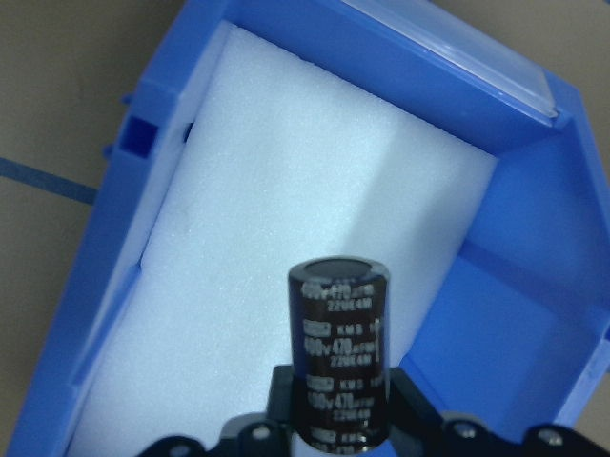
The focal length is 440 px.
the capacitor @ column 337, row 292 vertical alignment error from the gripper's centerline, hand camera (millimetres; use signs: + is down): -43
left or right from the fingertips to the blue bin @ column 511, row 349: right
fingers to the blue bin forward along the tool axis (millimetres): 77
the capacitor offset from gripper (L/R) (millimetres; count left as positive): 3
